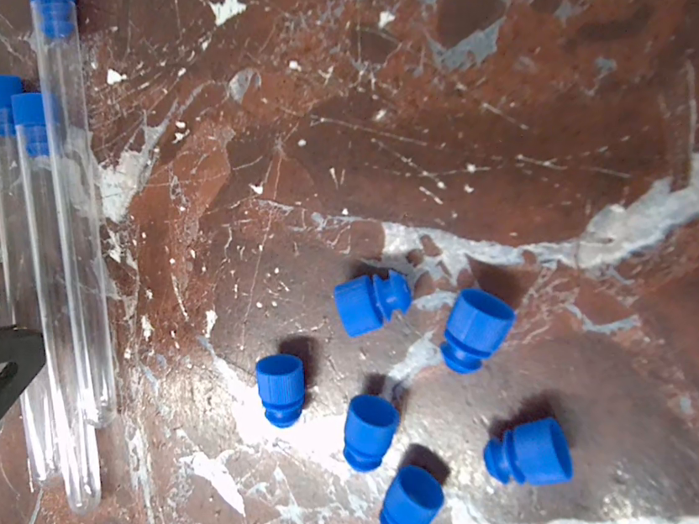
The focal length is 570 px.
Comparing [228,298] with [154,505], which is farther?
[154,505]

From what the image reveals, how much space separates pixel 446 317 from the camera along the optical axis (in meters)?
0.177

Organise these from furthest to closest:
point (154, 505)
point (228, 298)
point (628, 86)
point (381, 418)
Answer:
point (154, 505) → point (228, 298) → point (381, 418) → point (628, 86)

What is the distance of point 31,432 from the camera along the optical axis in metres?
0.234

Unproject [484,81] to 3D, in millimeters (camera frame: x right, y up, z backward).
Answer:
(35, 46, -164)

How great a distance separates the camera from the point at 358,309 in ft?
0.553

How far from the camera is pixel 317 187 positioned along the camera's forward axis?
0.181m

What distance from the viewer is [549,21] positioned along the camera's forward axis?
0.157 m

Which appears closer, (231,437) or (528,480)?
(528,480)

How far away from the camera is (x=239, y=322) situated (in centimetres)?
19.7

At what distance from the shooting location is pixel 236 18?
0.590 feet

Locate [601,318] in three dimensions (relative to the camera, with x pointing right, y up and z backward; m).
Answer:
(0.066, -0.015, -0.166)

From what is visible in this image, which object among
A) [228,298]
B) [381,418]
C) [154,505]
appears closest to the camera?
[381,418]

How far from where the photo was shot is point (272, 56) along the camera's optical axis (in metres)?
0.179

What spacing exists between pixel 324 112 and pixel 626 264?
0.092 m

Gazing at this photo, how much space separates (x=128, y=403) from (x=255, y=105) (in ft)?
0.399

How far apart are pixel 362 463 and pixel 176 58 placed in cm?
13.9

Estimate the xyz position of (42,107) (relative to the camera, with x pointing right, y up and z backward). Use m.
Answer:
(-0.114, 0.053, -0.195)

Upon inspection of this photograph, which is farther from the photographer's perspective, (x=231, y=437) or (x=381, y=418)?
(x=231, y=437)

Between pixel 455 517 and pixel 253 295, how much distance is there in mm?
93

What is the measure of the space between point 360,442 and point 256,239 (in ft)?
0.229

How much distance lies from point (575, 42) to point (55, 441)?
0.236 m

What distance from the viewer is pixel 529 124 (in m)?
0.163
